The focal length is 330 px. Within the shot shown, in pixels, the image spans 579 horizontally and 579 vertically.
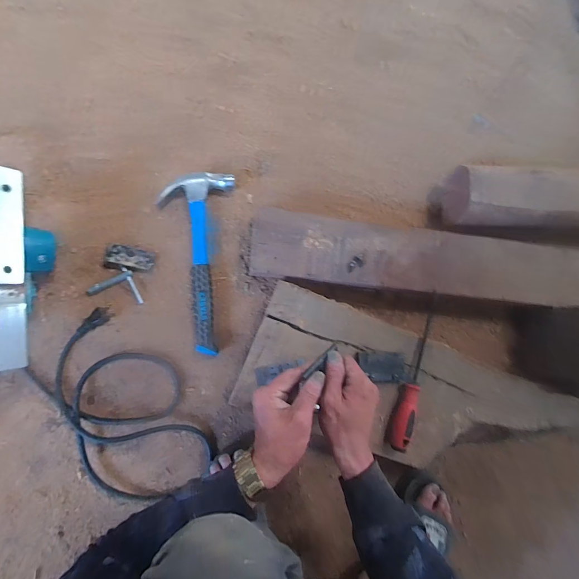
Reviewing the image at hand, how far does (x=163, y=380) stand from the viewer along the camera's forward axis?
1.849 feet

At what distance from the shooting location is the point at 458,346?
0.655 m

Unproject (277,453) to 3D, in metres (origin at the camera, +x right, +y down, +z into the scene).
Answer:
(-0.013, 0.184, 0.366)

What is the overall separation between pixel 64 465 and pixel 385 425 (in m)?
0.531

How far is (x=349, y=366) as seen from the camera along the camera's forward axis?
16.26 inches

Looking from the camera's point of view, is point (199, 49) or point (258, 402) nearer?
point (258, 402)

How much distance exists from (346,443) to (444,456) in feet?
1.111

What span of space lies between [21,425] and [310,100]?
775mm

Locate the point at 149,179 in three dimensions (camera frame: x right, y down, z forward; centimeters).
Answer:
(-25.4, -19.8, 58.9)

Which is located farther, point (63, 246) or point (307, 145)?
point (307, 145)

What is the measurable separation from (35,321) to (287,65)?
0.663 metres

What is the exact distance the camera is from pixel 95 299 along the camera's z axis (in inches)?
21.94

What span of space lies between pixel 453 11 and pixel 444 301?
0.624 meters

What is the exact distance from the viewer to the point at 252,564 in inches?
9.07

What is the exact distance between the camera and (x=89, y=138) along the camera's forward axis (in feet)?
1.899

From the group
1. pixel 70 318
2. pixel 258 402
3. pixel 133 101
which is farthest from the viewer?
pixel 133 101

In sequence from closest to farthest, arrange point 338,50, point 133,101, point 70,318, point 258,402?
point 258,402 < point 70,318 < point 133,101 < point 338,50

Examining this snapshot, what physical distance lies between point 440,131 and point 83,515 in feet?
3.160

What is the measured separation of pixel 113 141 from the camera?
58.6cm

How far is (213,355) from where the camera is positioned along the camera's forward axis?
562 millimetres

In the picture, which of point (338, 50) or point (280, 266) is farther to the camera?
point (338, 50)

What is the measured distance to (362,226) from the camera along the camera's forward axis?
0.565 m

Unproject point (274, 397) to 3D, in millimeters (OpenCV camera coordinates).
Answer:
(-18, 128, 383)
